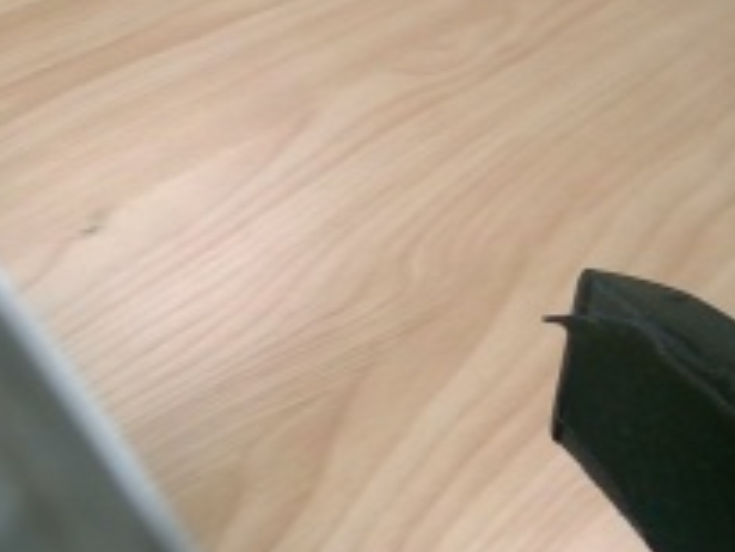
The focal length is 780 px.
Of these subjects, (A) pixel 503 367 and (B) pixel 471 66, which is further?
(B) pixel 471 66

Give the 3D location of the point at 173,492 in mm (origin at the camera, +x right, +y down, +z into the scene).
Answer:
(-59, 66, 228)

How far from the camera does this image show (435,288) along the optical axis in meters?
0.295

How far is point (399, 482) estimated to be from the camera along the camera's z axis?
25.4 centimetres

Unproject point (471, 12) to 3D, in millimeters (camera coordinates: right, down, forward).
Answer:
(44, -119, 376)

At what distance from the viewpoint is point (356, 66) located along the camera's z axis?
0.338m

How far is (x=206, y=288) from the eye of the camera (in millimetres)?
265

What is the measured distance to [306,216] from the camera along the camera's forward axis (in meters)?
0.293

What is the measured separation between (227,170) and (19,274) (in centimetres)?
8.7

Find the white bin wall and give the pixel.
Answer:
(48, 492)

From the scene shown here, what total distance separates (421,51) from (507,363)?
5.74 inches

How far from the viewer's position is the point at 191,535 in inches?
8.79

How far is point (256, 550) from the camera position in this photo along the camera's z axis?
0.748 ft

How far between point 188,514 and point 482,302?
0.439 ft

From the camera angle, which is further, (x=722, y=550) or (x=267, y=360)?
(x=267, y=360)

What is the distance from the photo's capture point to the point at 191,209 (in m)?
0.279

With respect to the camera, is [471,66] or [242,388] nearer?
[242,388]

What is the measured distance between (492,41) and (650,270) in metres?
0.123
